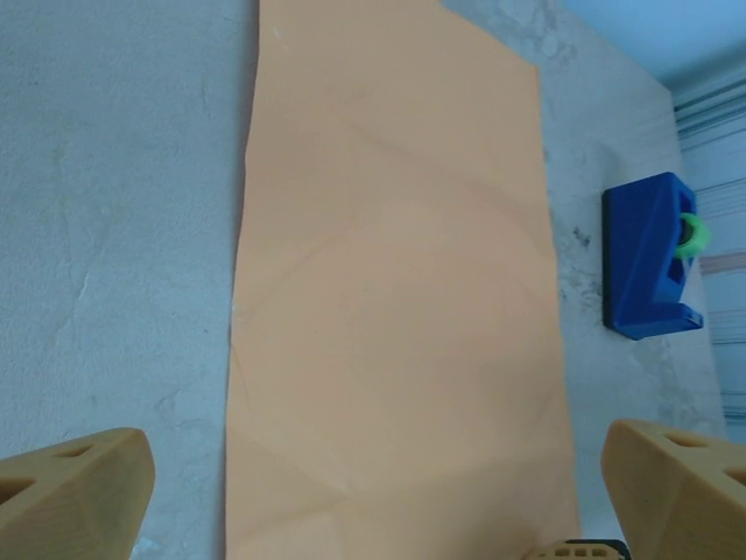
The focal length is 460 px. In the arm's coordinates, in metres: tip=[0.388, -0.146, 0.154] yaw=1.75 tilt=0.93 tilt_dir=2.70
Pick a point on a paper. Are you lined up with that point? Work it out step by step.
Paper: at (400, 422)
Where the gripper would land, going straight down: (180, 417)
Gap right in the picture: about 0.127 m
Gap up in the picture: about -0.006 m
Picture right, in the arm's axes = (cos(yaw), sin(yaw)) = (cos(1.75), sin(1.75)) = (-0.178, 0.984)
Picture up, in the arm's axes = (-sin(yaw), cos(yaw)) = (-0.984, -0.178)
Move = gap right * picture right + gap up * picture up = 0.127 * (-0.178, 0.984) + (-0.006) * (-0.984, -0.178) = (-0.017, 0.126) m
New position = tip + move = (0.388, -0.146) + (-0.017, 0.126) = (0.371, -0.020) m
Length of the move = sqrt((-0.017)^2 + 0.126^2) = 0.127 m
Lined up (within 0.02 m)? 0.127 >= 0.02, so no
